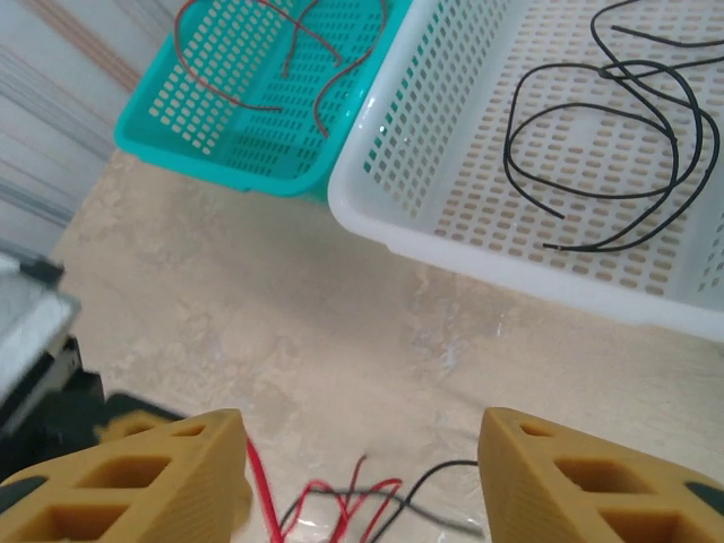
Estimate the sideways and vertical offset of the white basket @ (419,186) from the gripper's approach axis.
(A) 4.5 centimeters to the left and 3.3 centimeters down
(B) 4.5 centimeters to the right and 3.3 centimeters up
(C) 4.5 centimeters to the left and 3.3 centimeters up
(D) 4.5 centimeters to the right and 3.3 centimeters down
D
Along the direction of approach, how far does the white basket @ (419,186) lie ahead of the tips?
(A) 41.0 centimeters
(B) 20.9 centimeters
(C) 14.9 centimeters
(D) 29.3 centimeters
D
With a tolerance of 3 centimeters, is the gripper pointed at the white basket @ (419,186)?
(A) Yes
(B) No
B
